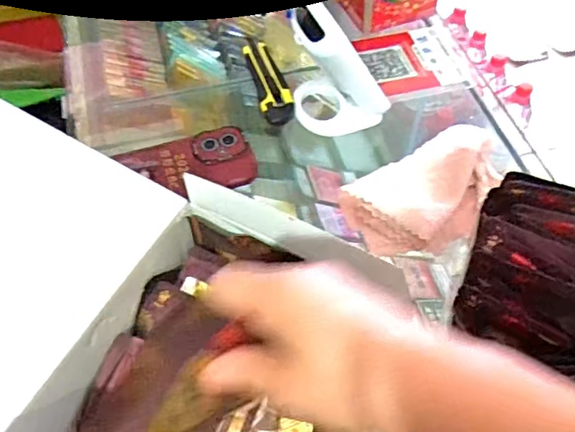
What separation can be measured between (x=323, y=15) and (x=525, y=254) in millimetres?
291

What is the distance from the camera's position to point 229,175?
1.931 ft

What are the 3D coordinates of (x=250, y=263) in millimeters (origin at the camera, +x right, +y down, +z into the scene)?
(-31, 39, 446)

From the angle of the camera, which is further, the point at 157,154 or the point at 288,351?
the point at 157,154

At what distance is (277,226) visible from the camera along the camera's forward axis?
39.8cm

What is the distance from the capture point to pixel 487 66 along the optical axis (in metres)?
1.06

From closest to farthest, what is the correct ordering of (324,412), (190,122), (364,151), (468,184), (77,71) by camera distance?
(324,412)
(468,184)
(77,71)
(190,122)
(364,151)

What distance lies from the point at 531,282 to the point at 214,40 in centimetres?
67.0

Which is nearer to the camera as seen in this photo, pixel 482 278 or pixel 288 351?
pixel 288 351

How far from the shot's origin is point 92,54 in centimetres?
74.1

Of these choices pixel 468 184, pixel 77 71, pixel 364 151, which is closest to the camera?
pixel 468 184

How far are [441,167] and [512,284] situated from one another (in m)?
0.20

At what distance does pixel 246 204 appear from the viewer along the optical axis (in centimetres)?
40.1

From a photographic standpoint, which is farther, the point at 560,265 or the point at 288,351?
the point at 560,265

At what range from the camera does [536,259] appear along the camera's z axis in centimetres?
41.0

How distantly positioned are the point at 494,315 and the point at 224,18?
28.97 inches

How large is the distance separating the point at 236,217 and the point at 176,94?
1.439 ft

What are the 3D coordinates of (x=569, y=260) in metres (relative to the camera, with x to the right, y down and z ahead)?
(0.213, 0.033, 0.405)

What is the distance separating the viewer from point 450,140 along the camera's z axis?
581 millimetres

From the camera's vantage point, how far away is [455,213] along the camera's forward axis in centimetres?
55.2

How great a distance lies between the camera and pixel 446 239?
54.7 cm

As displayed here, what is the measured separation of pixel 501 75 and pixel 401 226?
664 mm

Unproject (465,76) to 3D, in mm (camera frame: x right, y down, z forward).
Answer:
(225, -176, 678)
